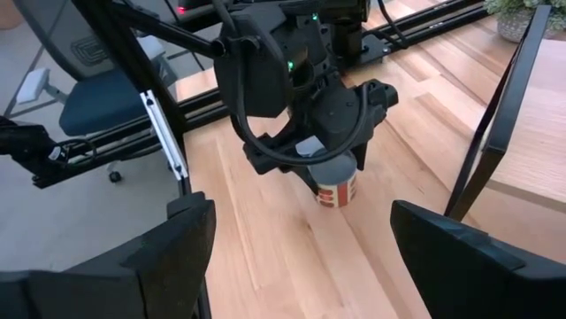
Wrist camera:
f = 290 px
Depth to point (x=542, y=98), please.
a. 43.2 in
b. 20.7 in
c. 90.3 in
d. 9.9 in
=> d. 9.9 in
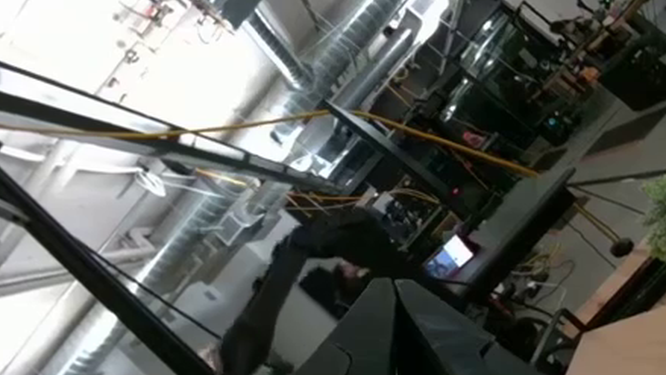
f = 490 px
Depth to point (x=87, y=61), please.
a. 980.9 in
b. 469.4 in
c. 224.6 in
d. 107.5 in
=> d. 107.5 in
